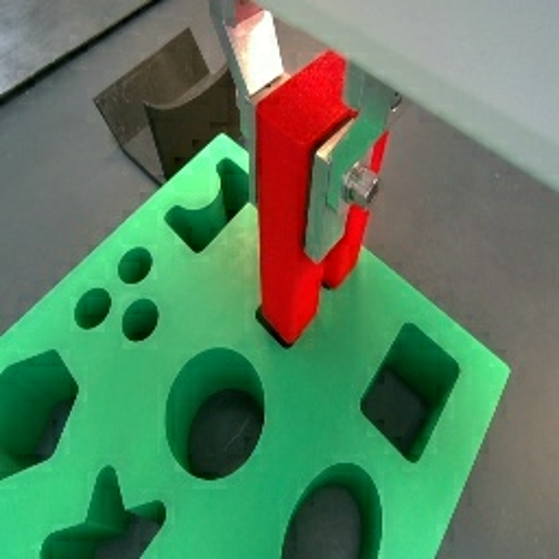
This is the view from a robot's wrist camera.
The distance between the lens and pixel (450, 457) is 6.7 in.
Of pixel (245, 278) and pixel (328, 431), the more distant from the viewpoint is pixel (245, 278).
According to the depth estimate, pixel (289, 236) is 5.7 in from the camera.
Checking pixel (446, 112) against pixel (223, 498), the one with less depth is pixel (446, 112).
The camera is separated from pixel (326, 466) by 6.6 in.
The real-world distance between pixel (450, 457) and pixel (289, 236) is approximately 4.6 in.
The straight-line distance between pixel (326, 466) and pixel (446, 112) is 5.4 in.
